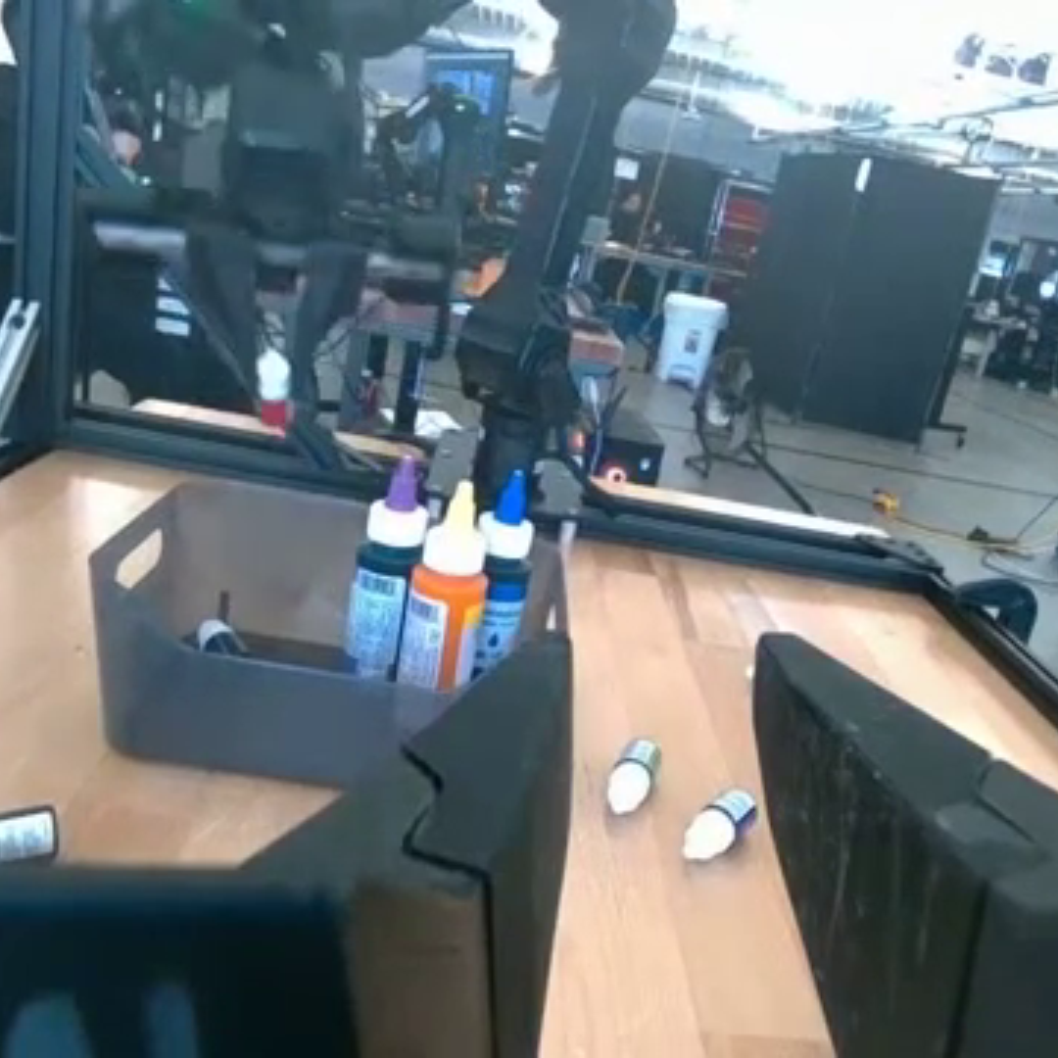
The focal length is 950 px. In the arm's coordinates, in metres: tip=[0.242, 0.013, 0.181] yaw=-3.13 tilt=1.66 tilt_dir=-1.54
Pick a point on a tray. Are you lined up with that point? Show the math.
Tray: at (216, 692)
Going straight down, the gripper lands: below the picture
Error right in the picture ≈ -0.120 m
Error up in the picture ≈ 0.223 m
Picture right, in the arm's axes = (cos(yaw), sin(yaw)) = (cos(-3.13), sin(-3.13)) = (-1.000, -0.012)
Picture up, in the arm's axes = (-sin(yaw), cos(yaw)) = (0.012, -1.000)
Move = error right × picture right + error up × picture up = -0.120 × (-1.000, -0.012) + 0.223 × (0.012, -1.000) = (0.123, -0.222) m
Goal = tip + move = (0.242, 0.013) + (0.123, -0.222) = (0.365, -0.209) m
Distance to move = √(0.123² + (-0.222)²) = 0.254 m
Lined up (within 0.02 m)? 0.254 ≥ 0.02, so no
